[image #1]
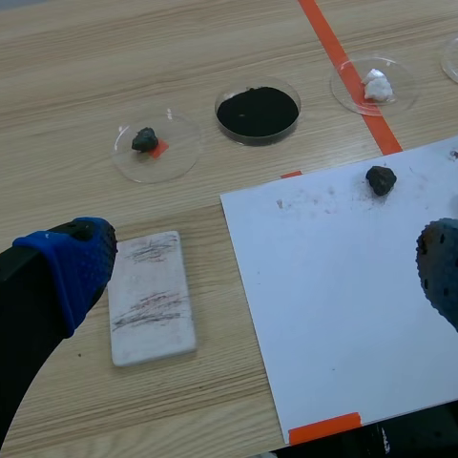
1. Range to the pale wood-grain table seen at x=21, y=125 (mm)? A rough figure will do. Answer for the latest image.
406 mm
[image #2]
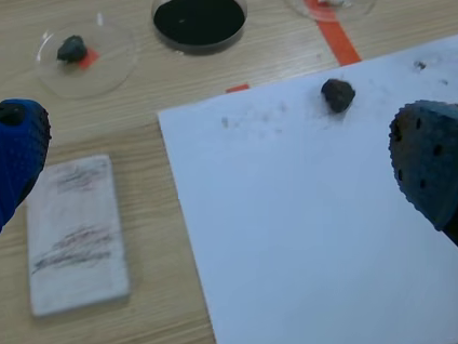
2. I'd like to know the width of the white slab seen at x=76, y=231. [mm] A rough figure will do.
62 mm
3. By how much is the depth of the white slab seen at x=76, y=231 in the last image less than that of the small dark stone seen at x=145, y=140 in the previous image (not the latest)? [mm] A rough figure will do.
80 mm
